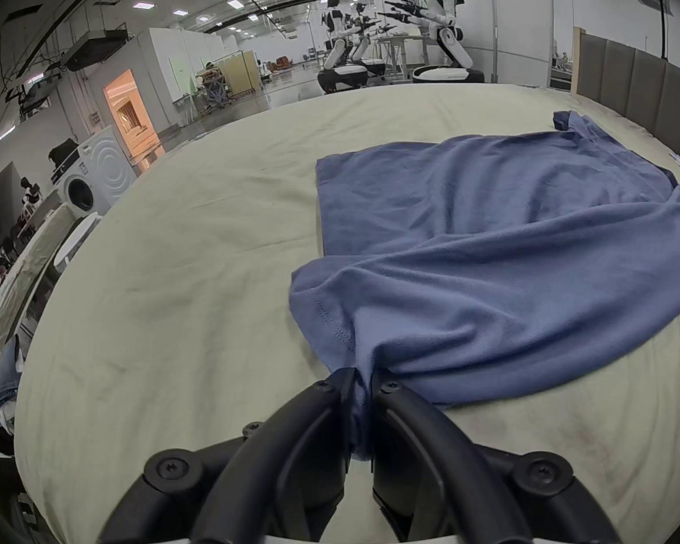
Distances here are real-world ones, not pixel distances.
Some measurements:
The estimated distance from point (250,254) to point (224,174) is 26.0cm.
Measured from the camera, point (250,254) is 23.1cm away.
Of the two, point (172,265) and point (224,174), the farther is point (224,174).
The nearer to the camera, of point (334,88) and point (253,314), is point (253,314).
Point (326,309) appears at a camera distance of 14.3cm.
